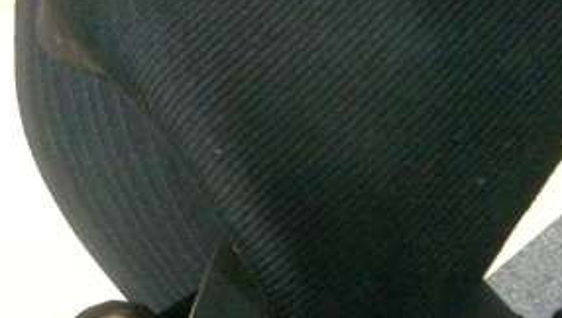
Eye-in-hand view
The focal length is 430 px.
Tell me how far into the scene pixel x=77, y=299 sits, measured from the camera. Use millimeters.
Around 302 mm.

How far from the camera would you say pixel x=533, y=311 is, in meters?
Pixel x=533, y=311 sits about 0.975 m away.

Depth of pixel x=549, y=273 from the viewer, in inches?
It's 38.4 in away.

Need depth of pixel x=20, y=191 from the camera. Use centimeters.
I'd estimate 29.9 cm.

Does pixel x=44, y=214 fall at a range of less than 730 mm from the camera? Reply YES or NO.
YES

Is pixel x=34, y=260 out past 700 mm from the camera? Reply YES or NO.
NO

